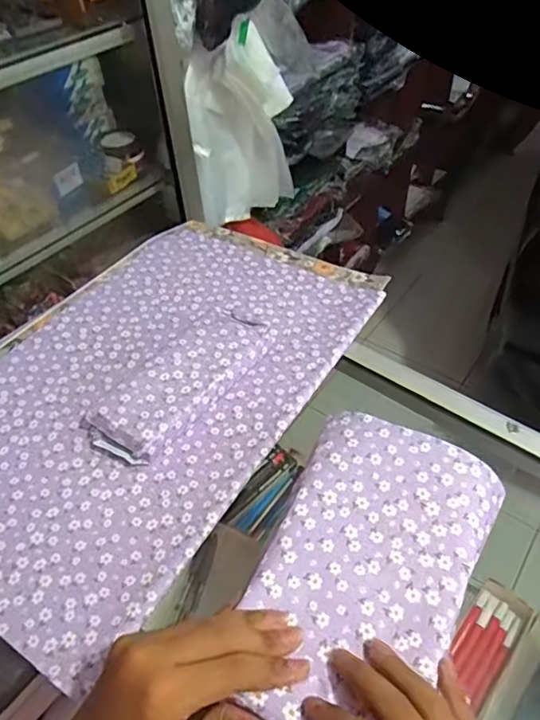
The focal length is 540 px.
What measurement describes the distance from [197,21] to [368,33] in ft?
2.24

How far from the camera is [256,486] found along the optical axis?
0.69 meters

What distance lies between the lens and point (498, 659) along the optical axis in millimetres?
565

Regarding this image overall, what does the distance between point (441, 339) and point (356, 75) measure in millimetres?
1179

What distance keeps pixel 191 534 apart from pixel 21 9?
76.3 cm

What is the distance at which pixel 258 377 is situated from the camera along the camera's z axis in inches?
22.17

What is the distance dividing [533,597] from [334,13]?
125.8 centimetres

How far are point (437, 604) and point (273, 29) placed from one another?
2.896 ft

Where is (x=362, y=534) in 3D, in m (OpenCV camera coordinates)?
(0.066, 0.125, 0.387)

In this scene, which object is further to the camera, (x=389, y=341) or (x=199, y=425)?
(x=389, y=341)

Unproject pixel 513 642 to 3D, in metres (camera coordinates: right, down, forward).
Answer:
(0.258, 0.300, 0.573)

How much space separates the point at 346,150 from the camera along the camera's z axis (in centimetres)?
150.1

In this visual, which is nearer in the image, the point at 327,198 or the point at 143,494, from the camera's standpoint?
the point at 143,494

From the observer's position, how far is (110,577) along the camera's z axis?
0.42 m

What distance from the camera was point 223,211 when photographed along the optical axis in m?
1.01

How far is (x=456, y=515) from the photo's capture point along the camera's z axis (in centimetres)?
39.4

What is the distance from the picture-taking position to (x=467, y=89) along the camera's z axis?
6.556 feet

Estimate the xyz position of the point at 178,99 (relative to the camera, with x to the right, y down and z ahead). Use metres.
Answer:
(-0.138, -0.389, 0.808)

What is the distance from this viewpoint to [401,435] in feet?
1.44

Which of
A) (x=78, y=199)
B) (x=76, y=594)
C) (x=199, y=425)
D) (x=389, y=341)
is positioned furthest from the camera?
(x=389, y=341)

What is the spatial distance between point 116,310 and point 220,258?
153mm

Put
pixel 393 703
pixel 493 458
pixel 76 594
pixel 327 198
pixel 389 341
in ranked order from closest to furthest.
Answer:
pixel 393 703 → pixel 76 594 → pixel 493 458 → pixel 327 198 → pixel 389 341

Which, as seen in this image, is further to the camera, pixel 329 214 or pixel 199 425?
pixel 329 214
